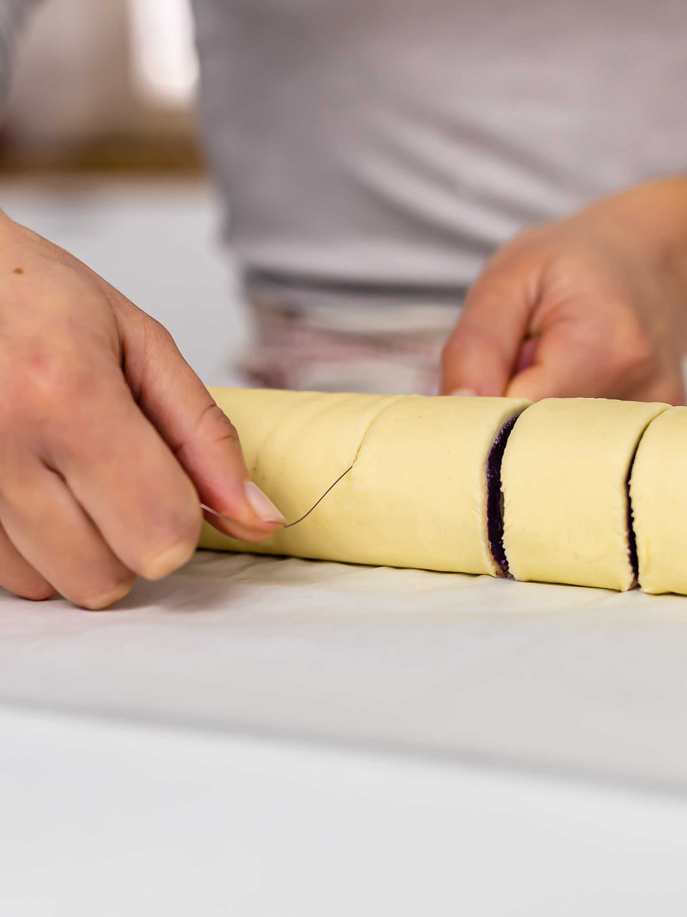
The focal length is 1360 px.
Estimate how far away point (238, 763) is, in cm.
27.9
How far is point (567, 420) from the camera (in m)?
0.36
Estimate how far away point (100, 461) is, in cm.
31.8
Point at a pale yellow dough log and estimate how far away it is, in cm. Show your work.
Position in the image: (382, 482)
Edge pixels: (244, 452), (483, 493)
Size in the image = sqrt((483 - 244)**2 + (493 - 452)**2) = 242 px
Real size ~ 6.7 cm
Distance = focal length * real size / size in the image = 1360 * 6.7 / 242 = 37.7 cm
